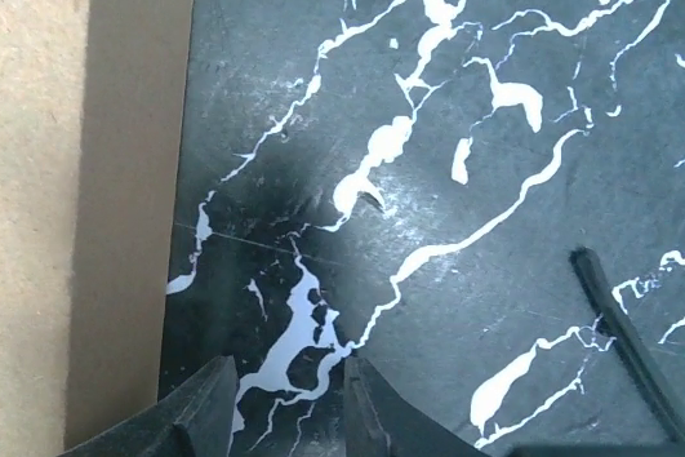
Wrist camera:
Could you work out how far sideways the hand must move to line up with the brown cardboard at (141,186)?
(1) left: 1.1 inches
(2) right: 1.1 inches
1
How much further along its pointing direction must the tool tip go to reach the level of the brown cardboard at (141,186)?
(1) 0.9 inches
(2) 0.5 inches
2
